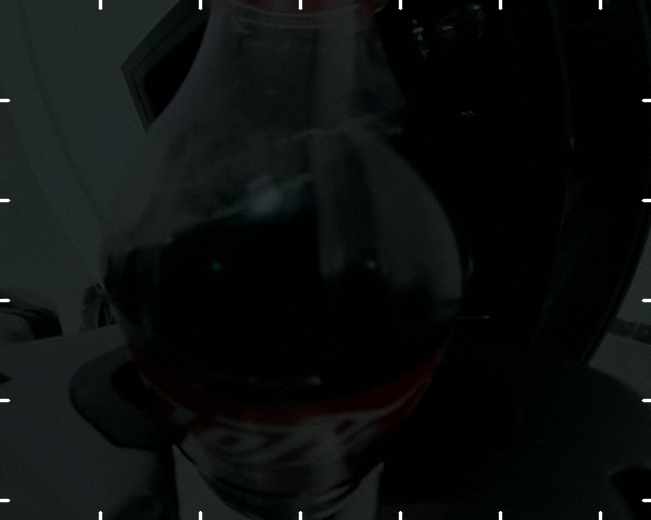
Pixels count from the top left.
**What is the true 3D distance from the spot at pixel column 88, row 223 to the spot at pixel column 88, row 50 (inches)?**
17.7

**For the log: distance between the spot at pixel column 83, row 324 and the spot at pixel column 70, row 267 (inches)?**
7.9

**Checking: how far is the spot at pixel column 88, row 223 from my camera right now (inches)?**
18.5

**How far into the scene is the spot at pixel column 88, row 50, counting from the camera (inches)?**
12.0

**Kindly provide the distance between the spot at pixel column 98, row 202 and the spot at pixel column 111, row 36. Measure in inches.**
17.3

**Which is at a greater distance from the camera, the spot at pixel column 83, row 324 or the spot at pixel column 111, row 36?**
spot at pixel column 83, row 324

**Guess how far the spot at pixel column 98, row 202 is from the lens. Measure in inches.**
18.5

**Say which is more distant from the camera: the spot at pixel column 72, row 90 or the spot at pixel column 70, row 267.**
spot at pixel column 70, row 267

